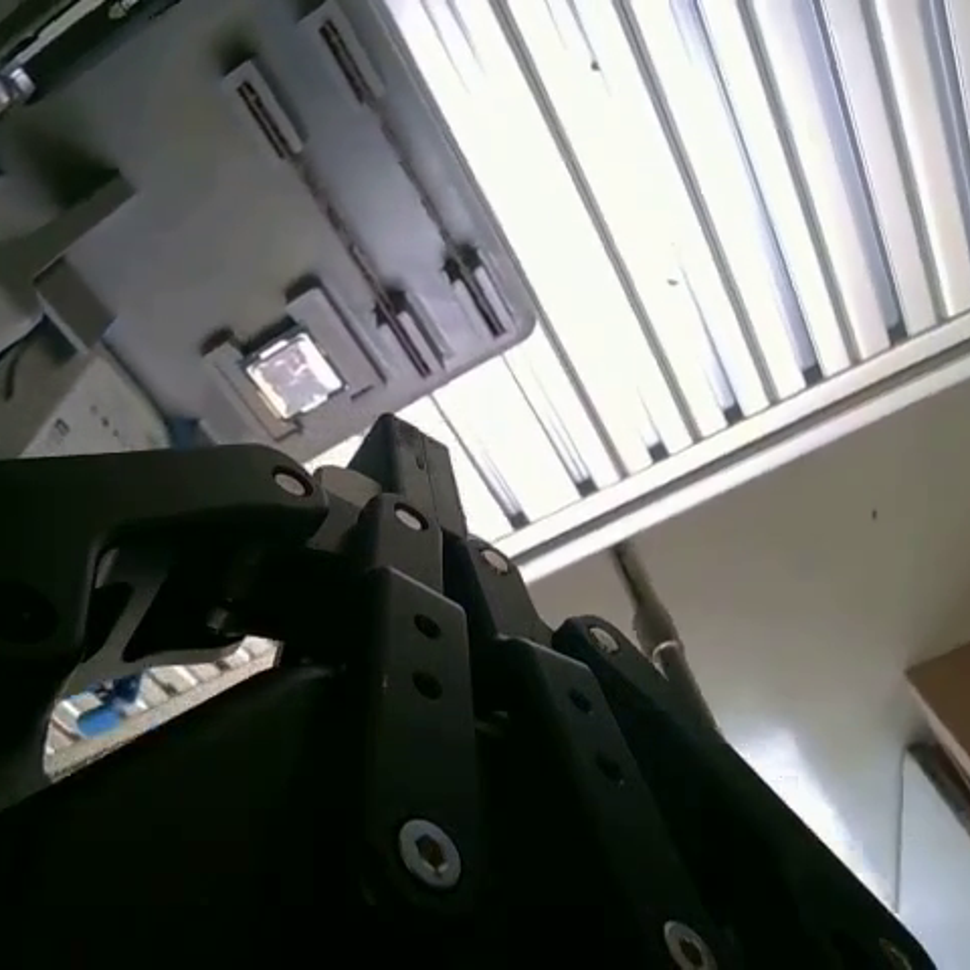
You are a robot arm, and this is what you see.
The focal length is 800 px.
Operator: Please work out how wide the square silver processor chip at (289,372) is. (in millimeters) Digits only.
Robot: 34
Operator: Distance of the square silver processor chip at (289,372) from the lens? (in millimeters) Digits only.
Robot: 356
